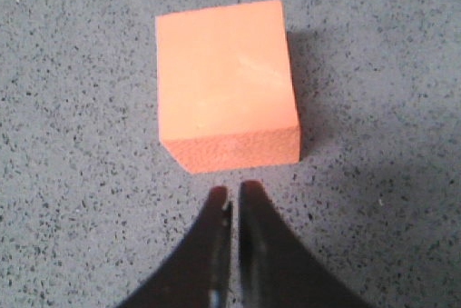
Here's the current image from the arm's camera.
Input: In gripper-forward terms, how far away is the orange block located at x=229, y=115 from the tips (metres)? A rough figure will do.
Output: 0.07 metres
